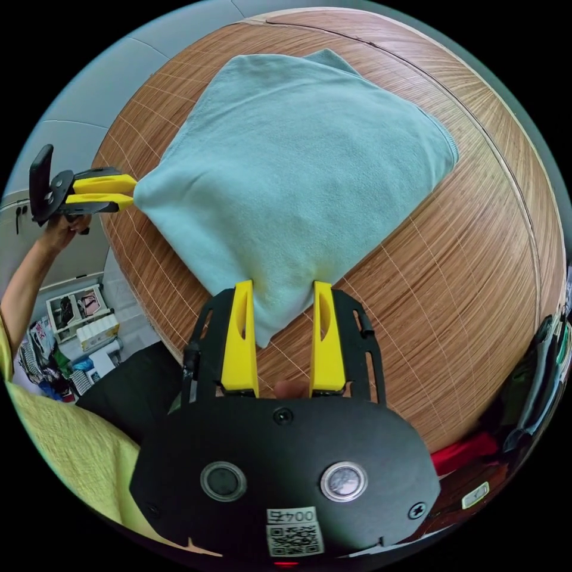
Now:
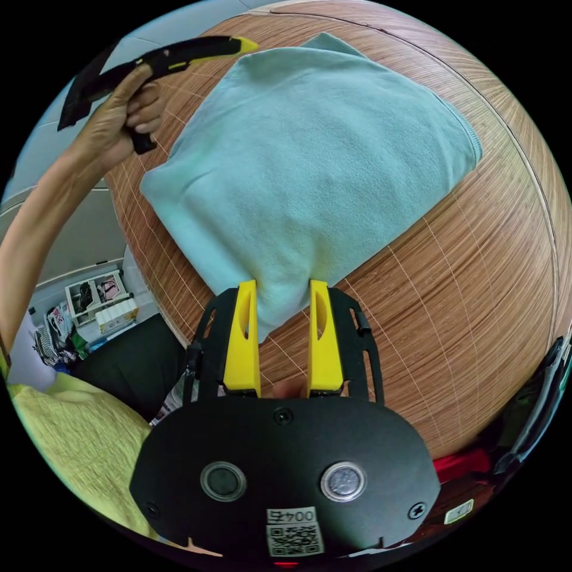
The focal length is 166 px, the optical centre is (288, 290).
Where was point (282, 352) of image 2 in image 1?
[281, 353]
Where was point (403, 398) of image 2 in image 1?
[402, 388]
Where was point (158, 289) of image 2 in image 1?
[145, 298]
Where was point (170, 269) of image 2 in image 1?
[159, 274]
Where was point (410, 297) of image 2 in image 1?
[401, 287]
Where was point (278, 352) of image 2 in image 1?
[277, 353]
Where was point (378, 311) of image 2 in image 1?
[372, 302]
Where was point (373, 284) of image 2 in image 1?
[367, 277]
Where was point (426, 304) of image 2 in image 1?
[416, 293]
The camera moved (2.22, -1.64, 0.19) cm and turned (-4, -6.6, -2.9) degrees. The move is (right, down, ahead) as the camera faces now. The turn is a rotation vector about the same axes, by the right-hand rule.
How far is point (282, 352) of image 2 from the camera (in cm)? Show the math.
Match in image 1: (281, 353)
Lens distortion: small
With the camera's turn undone = (281, 353) rotated by (4, 6.6, 2.9) degrees = (297, 340)
Disparity in x = 297 − 282 = 15 px
Pixels from centre = 297 − 288 = 9 px
Depth = (focal length × move right − pixels from centre × move ahead) / disparity = (166 × 2.22 − 9 × 0.19) / 15 = (368.52 − 1.71) / 15 = 366.81 / 15 = 24.5 cm
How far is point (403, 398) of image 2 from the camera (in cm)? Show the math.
Match in image 1: (402, 388)
Lens distortion: too large to triangulate
Estimated depth ≈ 20.7 cm
